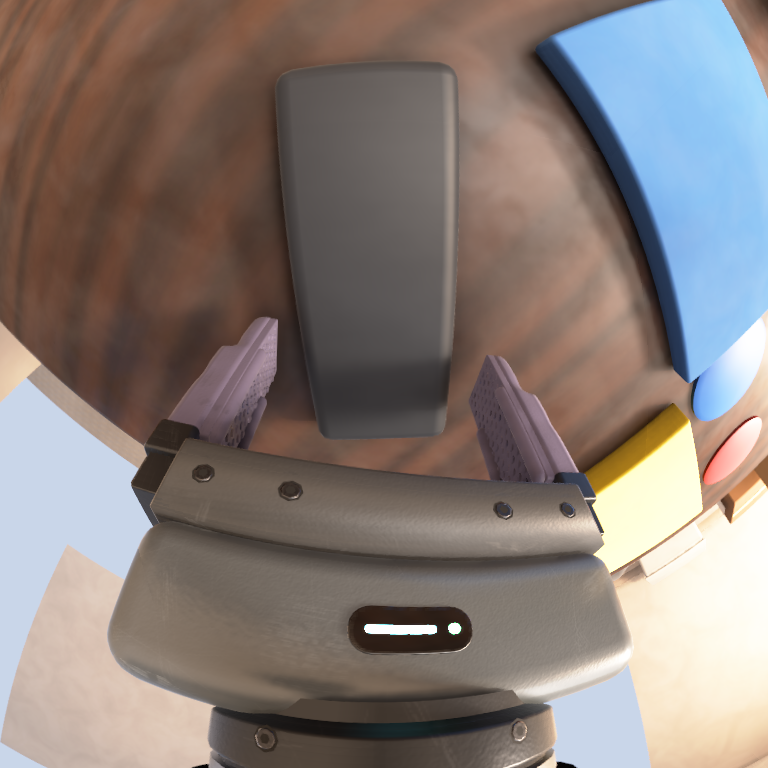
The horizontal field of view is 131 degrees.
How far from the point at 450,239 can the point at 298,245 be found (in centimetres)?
5.9

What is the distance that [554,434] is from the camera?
0.107 m

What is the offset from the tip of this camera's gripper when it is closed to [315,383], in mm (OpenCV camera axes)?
(-31, 10, 4)

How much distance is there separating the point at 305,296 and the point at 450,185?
0.238 feet

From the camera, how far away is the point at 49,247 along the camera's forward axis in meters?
0.123

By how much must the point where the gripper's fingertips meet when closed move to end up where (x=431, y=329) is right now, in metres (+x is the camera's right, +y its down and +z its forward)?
(0.022, -0.013, -0.012)

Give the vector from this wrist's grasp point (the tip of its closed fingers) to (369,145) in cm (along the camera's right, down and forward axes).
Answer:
(-0.3, -7.5, -5.4)

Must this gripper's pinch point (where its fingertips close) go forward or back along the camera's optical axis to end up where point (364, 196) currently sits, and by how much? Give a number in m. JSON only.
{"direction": "back", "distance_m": 0.043}

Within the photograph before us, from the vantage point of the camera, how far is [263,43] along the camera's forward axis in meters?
0.084

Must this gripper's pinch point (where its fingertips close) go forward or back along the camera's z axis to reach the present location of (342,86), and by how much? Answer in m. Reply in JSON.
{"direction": "back", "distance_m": 0.067}

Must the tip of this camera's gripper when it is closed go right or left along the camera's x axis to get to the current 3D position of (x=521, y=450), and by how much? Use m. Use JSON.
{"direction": "right", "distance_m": 0.047}

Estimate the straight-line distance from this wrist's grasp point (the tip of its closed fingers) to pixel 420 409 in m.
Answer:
0.033

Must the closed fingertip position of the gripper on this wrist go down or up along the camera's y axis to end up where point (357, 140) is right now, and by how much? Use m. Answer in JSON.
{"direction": "up", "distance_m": 0.077}

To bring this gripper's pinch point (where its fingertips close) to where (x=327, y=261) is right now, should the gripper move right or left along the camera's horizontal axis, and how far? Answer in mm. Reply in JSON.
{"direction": "left", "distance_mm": 20}

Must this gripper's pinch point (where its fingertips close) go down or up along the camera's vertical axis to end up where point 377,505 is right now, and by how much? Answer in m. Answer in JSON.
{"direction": "down", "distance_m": 0.033}

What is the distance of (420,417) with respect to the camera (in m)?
0.169

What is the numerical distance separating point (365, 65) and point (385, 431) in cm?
16.6

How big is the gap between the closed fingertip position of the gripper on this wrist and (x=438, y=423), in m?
0.047

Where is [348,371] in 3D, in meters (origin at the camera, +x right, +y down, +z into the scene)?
(-0.016, -0.006, 0.153)

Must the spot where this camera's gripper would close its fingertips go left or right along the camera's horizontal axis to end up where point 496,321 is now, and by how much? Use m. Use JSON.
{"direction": "right", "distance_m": 0.059}
